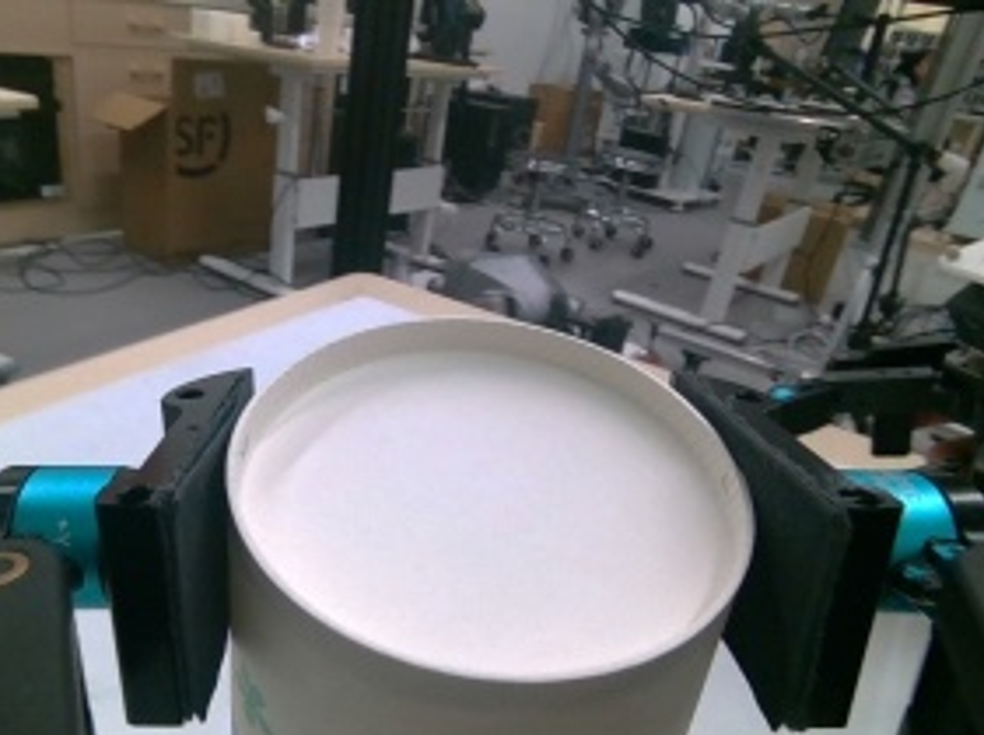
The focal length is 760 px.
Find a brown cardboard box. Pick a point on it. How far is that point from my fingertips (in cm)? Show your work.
Where the fingertips would meet: pixel (457, 469), depth: about 11.4 cm
Brown cardboard box: pixel (194, 138), depth: about 251.8 cm
Forward = object depth - fingertip depth = 251.8 - 11.4 = 240.4 cm
Right of the fingertips: about -66.9 cm
Down from the fingertips: about -94.3 cm
Total distance = sqrt(forward^2 + right^2 + down^2) = sqrt(240.4^2 + (-66.9)^2 + (-94.3)^2) = 266.8 cm
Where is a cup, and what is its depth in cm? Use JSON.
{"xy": [492, 516], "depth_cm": 8.8}
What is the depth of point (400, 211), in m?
2.72
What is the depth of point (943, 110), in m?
1.54
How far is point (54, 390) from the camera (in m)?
0.52
